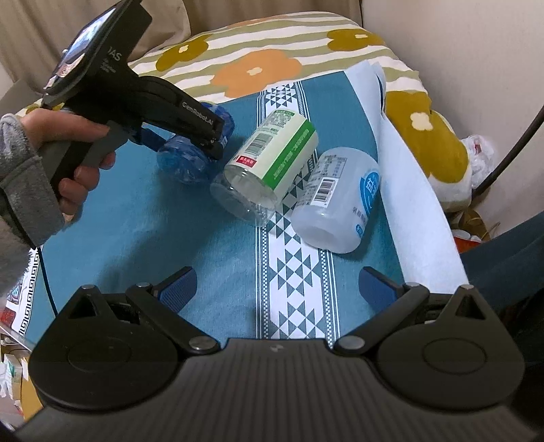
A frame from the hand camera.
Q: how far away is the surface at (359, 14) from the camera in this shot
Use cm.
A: Around 96.7 cm
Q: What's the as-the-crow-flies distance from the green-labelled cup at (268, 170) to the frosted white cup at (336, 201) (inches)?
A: Around 2.5 in
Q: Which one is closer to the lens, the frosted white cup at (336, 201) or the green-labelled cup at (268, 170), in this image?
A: The frosted white cup
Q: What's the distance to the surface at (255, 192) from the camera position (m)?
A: Around 0.224 m
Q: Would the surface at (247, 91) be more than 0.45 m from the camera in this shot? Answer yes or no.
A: Yes
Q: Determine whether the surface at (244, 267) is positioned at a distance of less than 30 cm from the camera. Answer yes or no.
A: Yes
